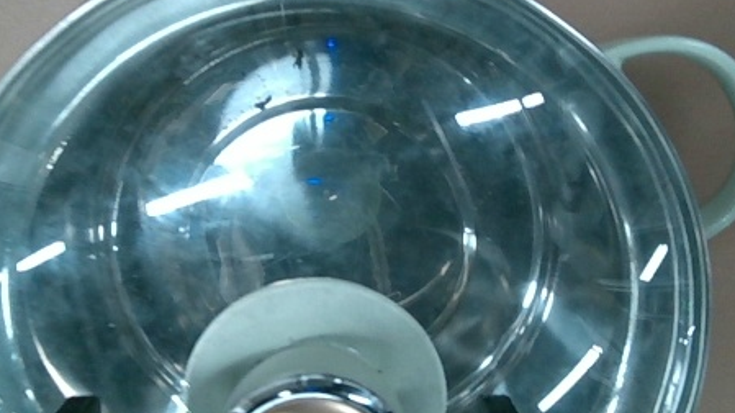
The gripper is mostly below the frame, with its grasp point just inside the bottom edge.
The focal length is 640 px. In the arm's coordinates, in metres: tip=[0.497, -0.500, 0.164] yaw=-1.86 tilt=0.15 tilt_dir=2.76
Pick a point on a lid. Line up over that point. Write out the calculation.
Lid: at (262, 113)
Where the gripper would land: (291, 409)
Offset right in the picture ≈ -0.009 m
Offset up in the picture ≈ 0.071 m
Picture right, in the arm's axes = (cos(yaw), sin(yaw)) = (cos(-1.86), sin(-1.86)) = (-0.285, -0.958)
Picture up, in the arm's axes = (-sin(yaw), cos(yaw)) = (0.958, -0.285)
Move = offset right × picture right + offset up × picture up = -0.009 × (-0.285, -0.958) + 0.071 × (0.958, -0.285) = (0.071, -0.012) m
Target = tip + move = (0.497, -0.500) + (0.071, -0.012) = (0.568, -0.512) m
Distance to move = √(0.071² + (-0.012)²) = 0.072 m
Lined up already (within 0.02 m)? 0.072 ≥ 0.02, so no
